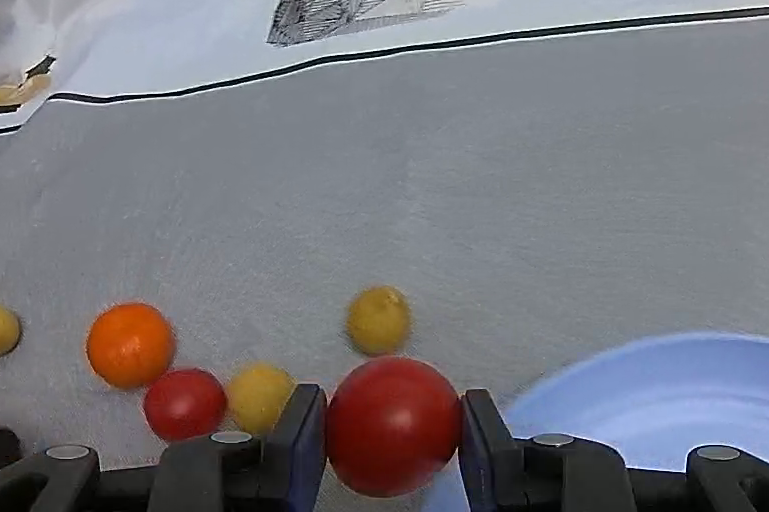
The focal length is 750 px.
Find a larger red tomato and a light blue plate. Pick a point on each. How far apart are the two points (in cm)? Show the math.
Larger red tomato: at (392, 426), depth ≈ 12.7 cm
Light blue plate: at (702, 391), depth ≈ 25.4 cm
Gap in the image plane ≈ 11.6 cm
Depth gap = 25.4 - 12.7 = 12.7 cm
Distance = √(gap in the image plane² + depth gap²) = √(11.6² + 12.7²) = 17.2 cm
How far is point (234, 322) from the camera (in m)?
0.338
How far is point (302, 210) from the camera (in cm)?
37.2
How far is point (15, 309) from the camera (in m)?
0.367
